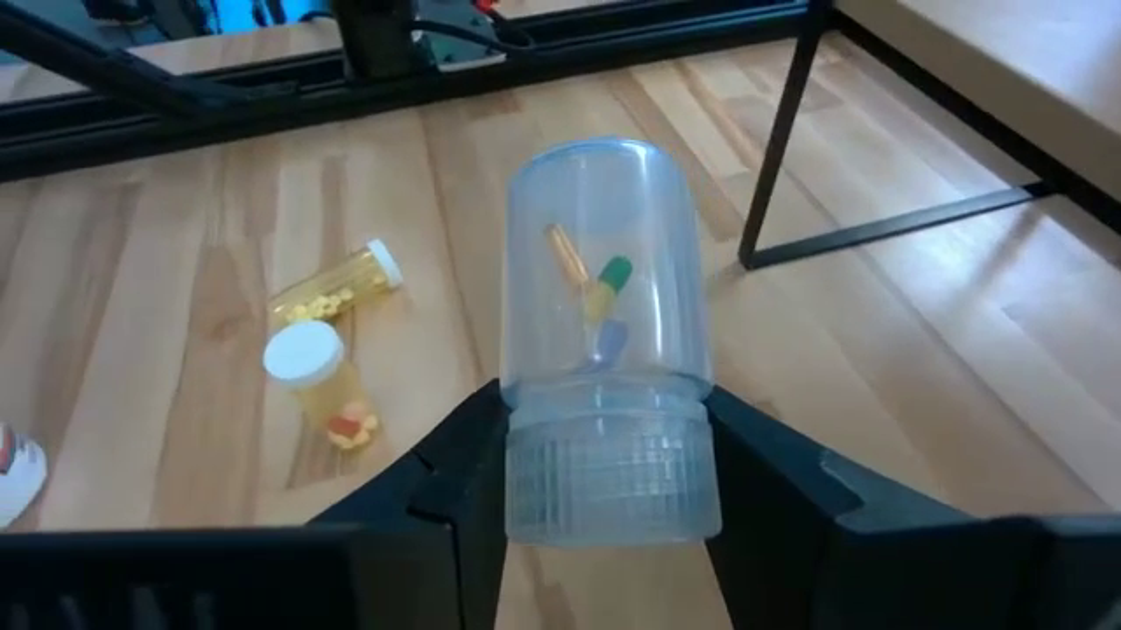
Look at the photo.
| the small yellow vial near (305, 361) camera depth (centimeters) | 20.2 |
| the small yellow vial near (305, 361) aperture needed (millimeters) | 23 |
